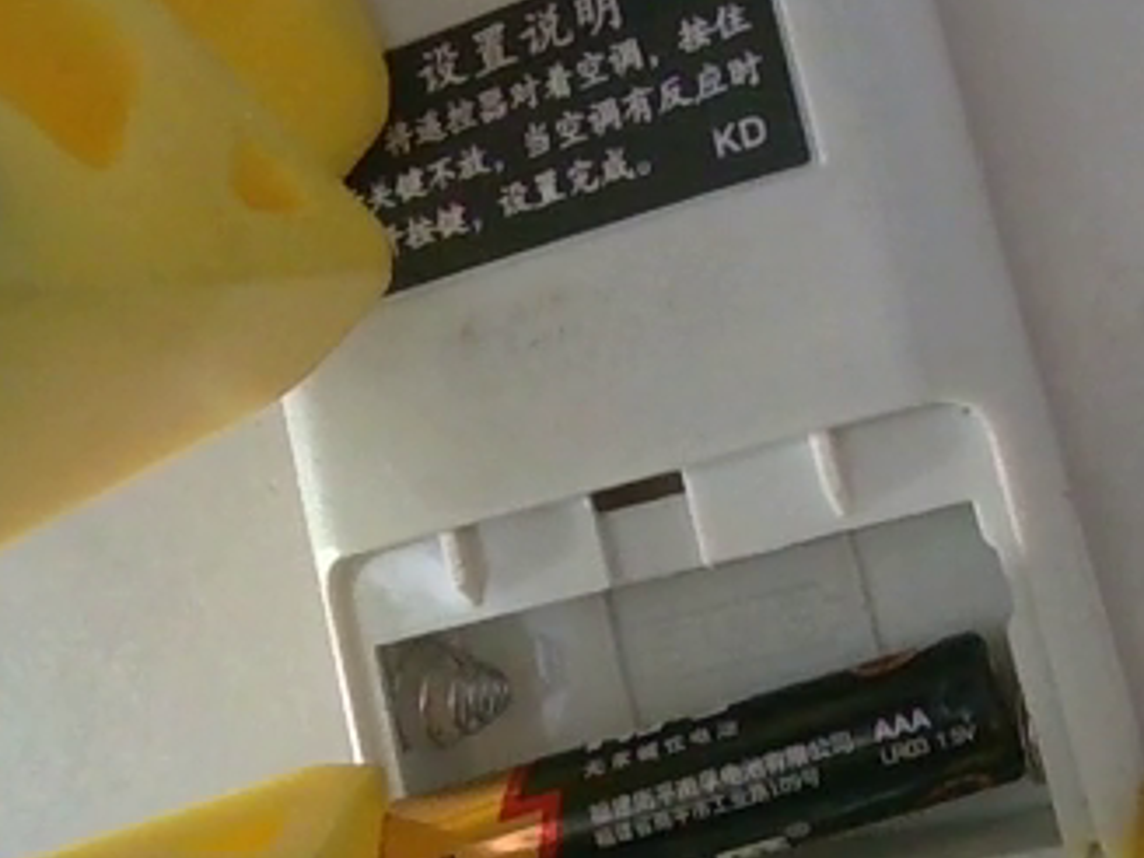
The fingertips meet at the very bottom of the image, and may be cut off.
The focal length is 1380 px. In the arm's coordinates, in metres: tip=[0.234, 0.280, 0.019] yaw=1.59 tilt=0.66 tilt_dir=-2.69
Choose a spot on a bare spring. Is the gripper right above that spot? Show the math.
Bare spring: at (456, 698)
Going straight down, the gripper lands at: (772, 838)
Gap right in the picture: about -0.023 m
Gap up in the picture: about 0.008 m
Picture right, in the arm's axes = (cos(yaw), sin(yaw)) = (cos(1.59), sin(1.59)) = (-0.019, 1.000)
Picture up, in the arm's axes = (-sin(yaw), cos(yaw)) = (-1.000, -0.019)
Move = gap right * picture right + gap up * picture up = -0.023 * (-0.019, 1.000) + 0.008 * (-1.000, -0.019) = (-0.008, -0.023) m
Target = tip + move = (0.234, 0.280) + (-0.008, -0.023) = (0.226, 0.257) m
Distance to move = sqrt((-0.008)^2 + (-0.023)^2) = 0.024 m
Lined up (within 0.02 m)? 0.024 >= 0.02, so no
